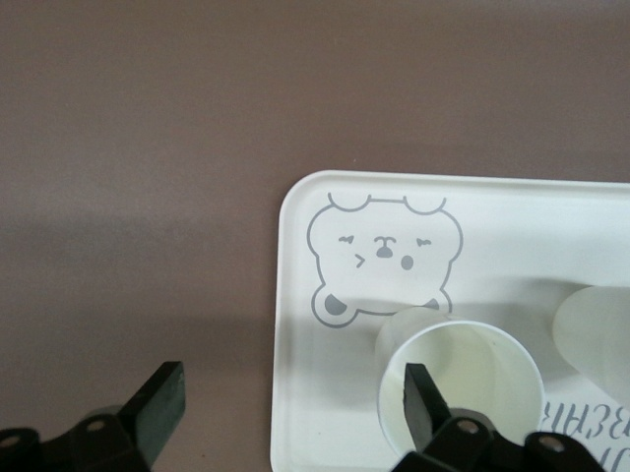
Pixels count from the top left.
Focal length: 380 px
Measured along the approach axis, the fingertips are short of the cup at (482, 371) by 5.8 cm.
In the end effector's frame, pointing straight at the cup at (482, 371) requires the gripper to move down.
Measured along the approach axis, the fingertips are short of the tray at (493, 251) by 9.3 cm.
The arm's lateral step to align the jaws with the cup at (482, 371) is 10.7 cm right.
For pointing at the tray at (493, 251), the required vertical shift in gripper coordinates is up.
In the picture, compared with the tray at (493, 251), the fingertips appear lower.
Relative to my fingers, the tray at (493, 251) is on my right.
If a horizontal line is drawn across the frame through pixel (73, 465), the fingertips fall above it.
